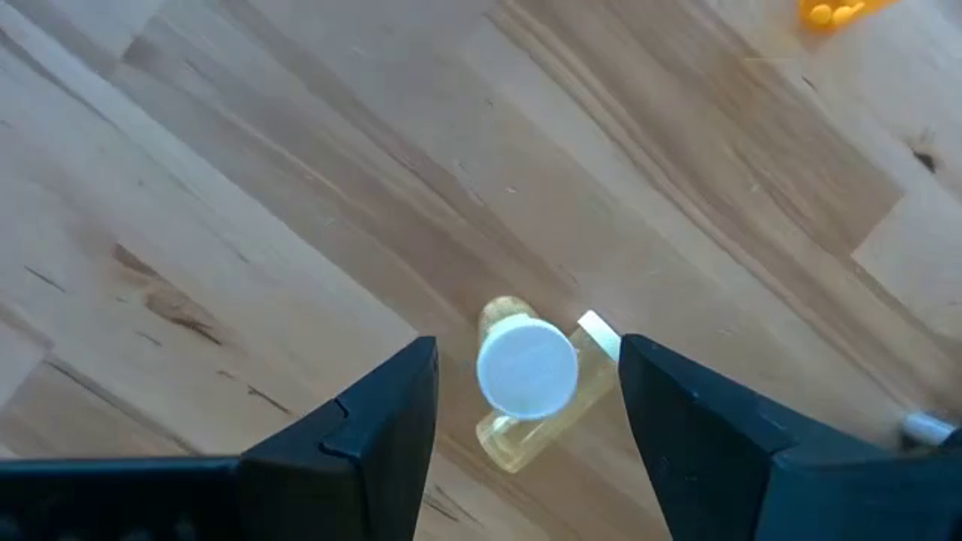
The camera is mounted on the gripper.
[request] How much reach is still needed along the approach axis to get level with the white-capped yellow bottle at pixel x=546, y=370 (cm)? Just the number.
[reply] 0.8
